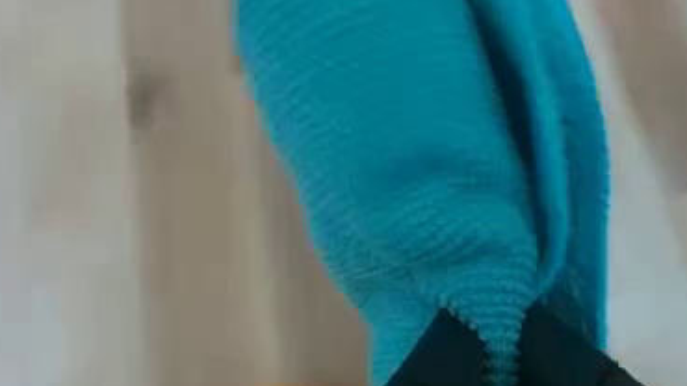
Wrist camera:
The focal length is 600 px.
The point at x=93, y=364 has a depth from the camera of 21.4 cm.
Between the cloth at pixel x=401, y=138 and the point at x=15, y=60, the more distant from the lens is the point at x=15, y=60.
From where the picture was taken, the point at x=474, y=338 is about 8.3 cm away.
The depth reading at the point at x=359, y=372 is 19.1 cm.
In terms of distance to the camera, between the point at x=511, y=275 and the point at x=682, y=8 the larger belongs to the point at x=682, y=8.
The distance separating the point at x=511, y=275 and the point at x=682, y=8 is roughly 16.5 cm.
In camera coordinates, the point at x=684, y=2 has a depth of 20.4 cm.
